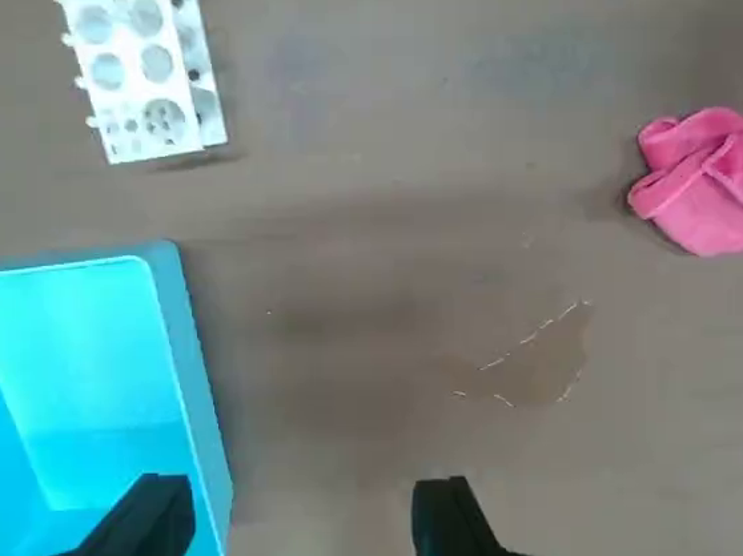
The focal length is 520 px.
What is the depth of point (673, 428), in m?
0.571
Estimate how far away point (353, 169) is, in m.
0.463
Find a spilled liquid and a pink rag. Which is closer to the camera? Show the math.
Spilled liquid: pixel (538, 373), depth ≈ 54.3 cm
Pink rag: pixel (701, 193), depth ≈ 43.6 cm
Depths: 43.6 < 54.3
Answer: pink rag
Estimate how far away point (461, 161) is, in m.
0.462
